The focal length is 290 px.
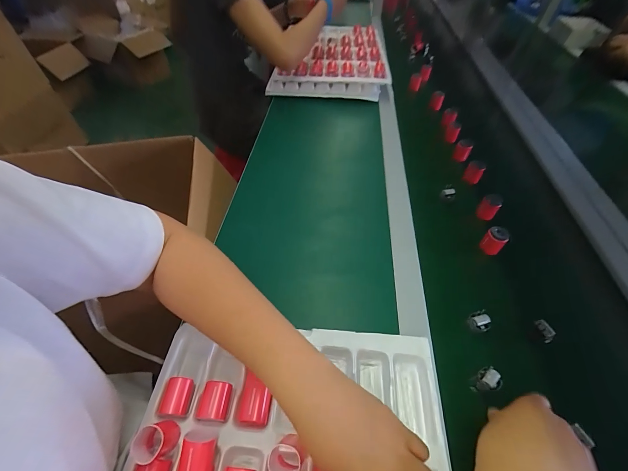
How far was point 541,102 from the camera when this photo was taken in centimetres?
133.2

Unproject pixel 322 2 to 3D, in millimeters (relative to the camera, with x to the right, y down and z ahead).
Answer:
(22, -605, 748)

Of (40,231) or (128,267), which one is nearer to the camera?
(40,231)

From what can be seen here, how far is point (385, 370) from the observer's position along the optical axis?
36.0 centimetres

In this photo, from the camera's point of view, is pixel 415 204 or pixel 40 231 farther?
pixel 415 204

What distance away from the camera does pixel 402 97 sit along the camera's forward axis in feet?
2.890

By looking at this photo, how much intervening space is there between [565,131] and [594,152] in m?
0.132

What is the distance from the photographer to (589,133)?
1.111m

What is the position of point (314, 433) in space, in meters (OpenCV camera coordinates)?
(0.000, 0.158, 0.230)

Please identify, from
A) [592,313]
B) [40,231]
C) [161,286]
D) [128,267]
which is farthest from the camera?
[592,313]

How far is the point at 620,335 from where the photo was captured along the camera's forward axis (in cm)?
44.5

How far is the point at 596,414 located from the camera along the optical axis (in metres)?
0.454

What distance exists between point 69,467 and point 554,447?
1.175 feet

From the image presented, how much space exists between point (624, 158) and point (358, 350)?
4.508 ft

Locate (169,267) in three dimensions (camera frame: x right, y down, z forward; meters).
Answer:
(-0.150, 0.033, 0.300)

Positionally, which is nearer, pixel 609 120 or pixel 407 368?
pixel 407 368

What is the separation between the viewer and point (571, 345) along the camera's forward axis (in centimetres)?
48.5

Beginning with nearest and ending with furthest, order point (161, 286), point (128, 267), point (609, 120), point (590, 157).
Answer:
point (128, 267), point (161, 286), point (609, 120), point (590, 157)

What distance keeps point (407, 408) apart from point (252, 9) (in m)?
0.918

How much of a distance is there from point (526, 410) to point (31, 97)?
7.850ft

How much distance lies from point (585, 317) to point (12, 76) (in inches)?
98.22

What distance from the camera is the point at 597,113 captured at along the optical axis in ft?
3.435

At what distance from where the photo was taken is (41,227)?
0.205 metres
